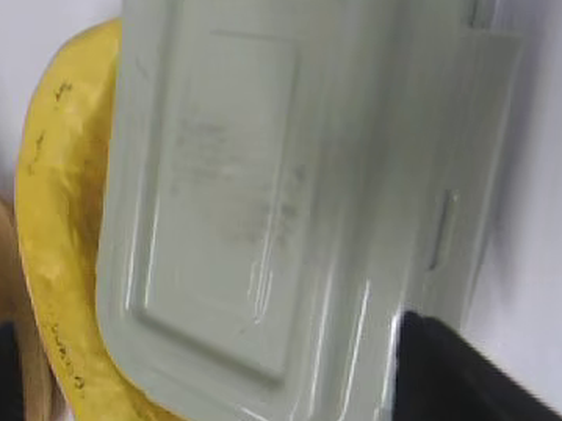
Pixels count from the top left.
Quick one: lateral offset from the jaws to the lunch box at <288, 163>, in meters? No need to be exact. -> Right: 0.02 m.
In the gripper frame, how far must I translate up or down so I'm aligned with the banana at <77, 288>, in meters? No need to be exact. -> Down: 0.07 m.
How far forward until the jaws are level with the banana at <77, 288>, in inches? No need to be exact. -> 6 in.
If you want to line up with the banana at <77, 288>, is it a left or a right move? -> Left.
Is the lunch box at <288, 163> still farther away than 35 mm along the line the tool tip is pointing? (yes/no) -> Yes.
